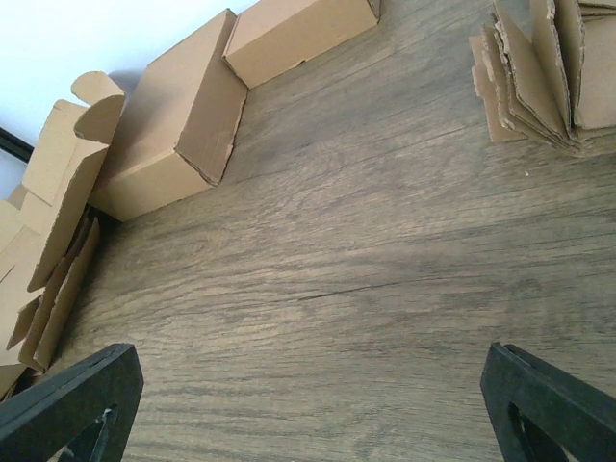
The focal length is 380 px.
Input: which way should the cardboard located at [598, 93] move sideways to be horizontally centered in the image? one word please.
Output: left
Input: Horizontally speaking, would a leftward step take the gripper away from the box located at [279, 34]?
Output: no
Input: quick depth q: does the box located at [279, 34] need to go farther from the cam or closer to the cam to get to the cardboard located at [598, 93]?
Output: closer
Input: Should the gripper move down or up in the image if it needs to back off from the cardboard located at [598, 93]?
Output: down
